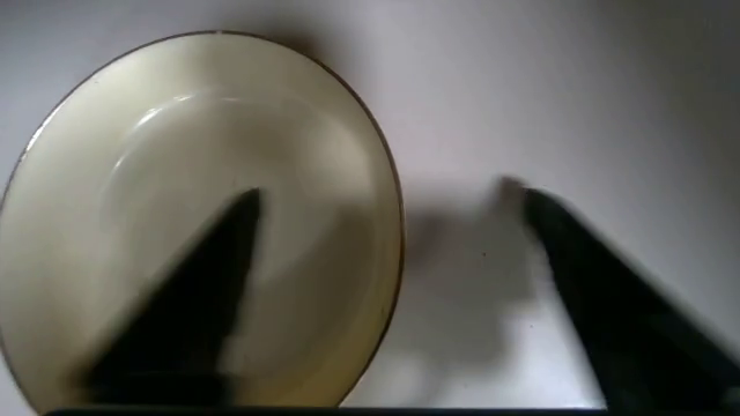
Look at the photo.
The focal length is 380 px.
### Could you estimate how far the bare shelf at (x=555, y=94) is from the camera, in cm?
14 centimetres.

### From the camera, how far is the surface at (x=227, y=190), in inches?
6 inches.

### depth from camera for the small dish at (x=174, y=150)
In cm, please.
16 centimetres.

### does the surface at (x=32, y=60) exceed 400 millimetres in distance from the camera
Nope.

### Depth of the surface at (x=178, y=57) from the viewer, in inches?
6 inches.

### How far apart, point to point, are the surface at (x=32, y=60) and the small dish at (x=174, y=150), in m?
0.10 metres.

